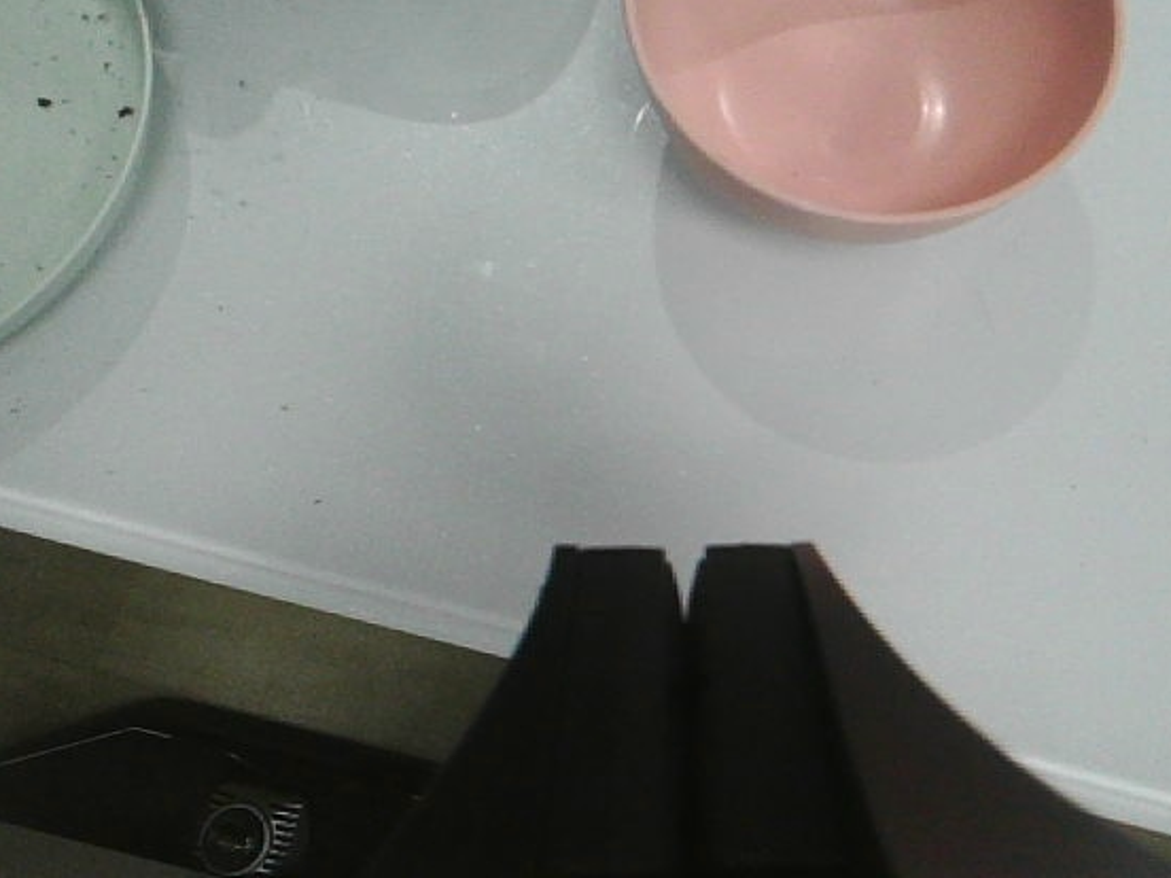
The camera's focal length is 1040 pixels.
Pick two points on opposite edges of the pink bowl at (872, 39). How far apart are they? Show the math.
True span ~ 13.2 cm
Edge pixels: (633, 42), (1116, 42)
Span in pixels = 1116 - 633 = 483 px
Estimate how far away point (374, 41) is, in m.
0.341
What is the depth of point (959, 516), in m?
0.303
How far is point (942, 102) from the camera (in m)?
0.320
